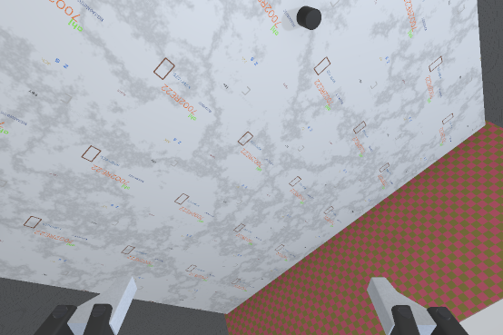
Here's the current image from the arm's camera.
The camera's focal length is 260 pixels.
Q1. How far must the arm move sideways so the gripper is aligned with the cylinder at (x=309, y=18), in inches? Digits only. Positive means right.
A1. 2.9

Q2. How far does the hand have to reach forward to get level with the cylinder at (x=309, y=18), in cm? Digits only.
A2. 32.5

